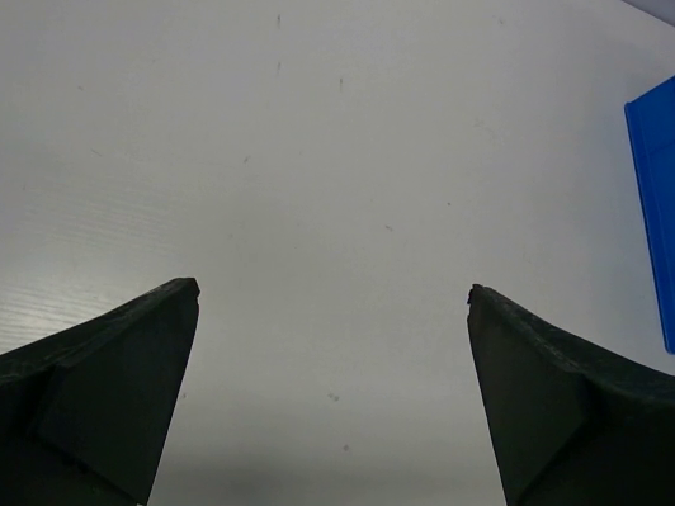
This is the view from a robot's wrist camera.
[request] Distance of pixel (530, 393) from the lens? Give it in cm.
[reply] 9.6 centimetres, roughly.
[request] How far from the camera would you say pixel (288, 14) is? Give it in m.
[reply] Close to 0.486 metres.
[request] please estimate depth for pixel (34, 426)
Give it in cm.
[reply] About 7.7 centimetres from the camera.
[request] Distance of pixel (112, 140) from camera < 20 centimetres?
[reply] No.
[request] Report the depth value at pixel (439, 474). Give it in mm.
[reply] Depth: 420 millimetres.
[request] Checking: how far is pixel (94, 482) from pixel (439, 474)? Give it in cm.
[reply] They're about 37.8 centimetres apart.
